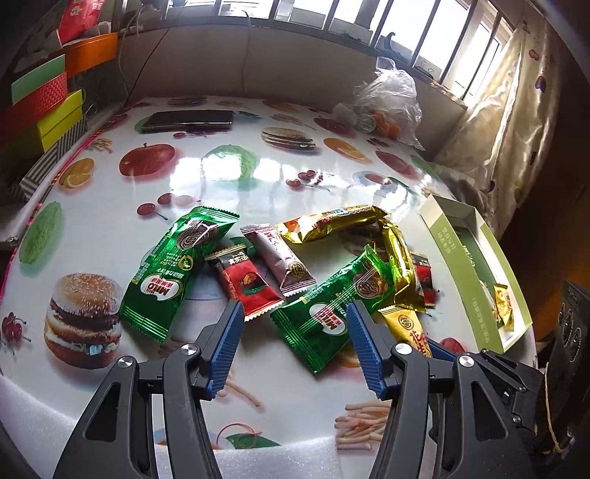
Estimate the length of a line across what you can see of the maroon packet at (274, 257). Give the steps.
True span ≈ 2.4 cm
Opposite edges: (265, 264), (290, 248)
Span in pixels = √((290 − 265)² + (264 − 248)²) = 30 px
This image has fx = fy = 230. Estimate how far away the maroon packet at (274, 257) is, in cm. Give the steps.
Distance from the camera = focal length × true span ÷ span in pixels = 230 × 2.4 ÷ 30 = 18.4 cm
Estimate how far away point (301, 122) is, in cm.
41.7
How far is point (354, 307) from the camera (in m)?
0.110
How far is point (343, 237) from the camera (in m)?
0.238
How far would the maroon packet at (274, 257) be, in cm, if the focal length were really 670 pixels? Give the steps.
Distance from the camera = focal length × true span ÷ span in pixels = 670 × 2.4 ÷ 30 = 53.6 cm
